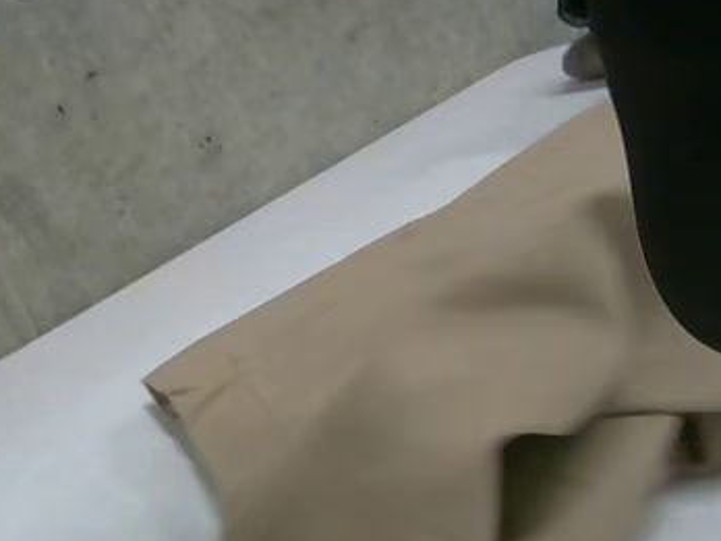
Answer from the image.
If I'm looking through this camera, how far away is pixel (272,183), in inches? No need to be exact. 30
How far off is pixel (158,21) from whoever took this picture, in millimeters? 667
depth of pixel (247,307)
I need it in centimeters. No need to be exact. 48
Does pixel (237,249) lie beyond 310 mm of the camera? Yes
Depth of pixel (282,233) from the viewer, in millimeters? 626
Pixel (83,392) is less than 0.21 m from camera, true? No
